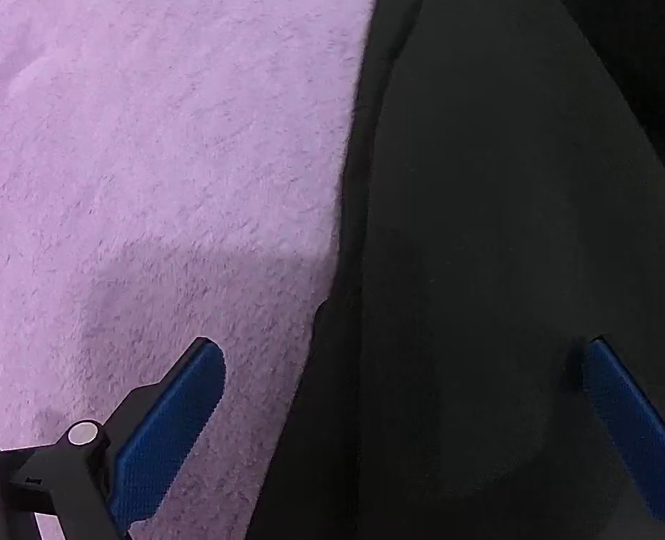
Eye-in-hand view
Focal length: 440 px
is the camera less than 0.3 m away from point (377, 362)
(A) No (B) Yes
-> B
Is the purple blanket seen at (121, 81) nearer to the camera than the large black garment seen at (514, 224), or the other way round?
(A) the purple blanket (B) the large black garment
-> B
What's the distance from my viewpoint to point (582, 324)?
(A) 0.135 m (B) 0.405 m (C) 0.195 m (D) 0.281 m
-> A
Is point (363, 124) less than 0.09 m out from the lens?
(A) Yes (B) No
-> B
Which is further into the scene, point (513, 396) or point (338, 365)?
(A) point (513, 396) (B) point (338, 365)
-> B
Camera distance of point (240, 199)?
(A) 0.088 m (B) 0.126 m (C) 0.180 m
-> C
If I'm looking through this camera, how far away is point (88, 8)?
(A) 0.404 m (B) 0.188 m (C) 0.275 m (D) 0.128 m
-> B
